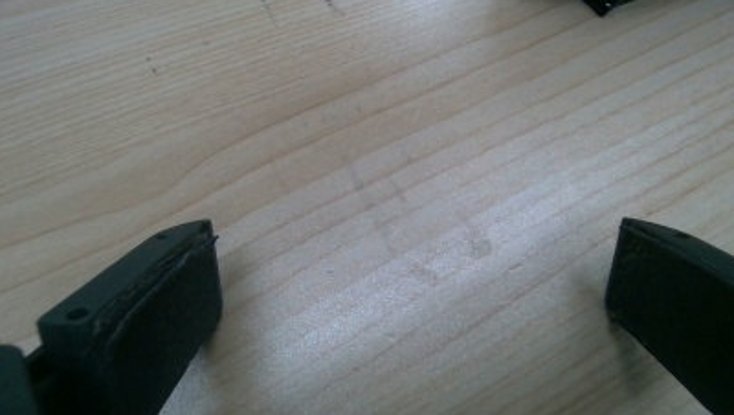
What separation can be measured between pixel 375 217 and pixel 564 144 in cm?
6.0

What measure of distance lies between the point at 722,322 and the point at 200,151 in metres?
0.124

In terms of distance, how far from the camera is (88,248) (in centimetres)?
10.6

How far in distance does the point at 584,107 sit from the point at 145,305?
126 millimetres

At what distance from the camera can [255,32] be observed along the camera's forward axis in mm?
137

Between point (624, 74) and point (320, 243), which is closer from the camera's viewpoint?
point (320, 243)

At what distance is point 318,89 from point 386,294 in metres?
0.068

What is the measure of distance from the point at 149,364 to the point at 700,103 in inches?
6.26

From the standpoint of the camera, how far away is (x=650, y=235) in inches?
2.93

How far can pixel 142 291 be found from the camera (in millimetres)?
62

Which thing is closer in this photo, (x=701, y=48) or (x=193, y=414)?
(x=193, y=414)

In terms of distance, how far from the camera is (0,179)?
0.115 meters

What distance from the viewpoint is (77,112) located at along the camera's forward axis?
4.89 inches

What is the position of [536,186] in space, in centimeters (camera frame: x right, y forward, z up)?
(4.7, 11.0, 0.6)

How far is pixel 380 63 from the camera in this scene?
13.0cm

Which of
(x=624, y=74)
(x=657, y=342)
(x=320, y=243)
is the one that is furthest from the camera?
(x=624, y=74)

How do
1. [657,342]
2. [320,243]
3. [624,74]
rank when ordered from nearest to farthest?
[657,342] < [320,243] < [624,74]

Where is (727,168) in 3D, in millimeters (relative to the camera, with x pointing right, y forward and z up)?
(103, 111, 11)

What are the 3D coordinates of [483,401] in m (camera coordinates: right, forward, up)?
(0.026, 0.089, -0.044)

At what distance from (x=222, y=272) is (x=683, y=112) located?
0.142 metres

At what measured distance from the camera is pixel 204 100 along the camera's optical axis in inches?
4.93

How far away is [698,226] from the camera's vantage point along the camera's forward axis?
0.104m

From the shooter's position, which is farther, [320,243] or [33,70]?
[33,70]
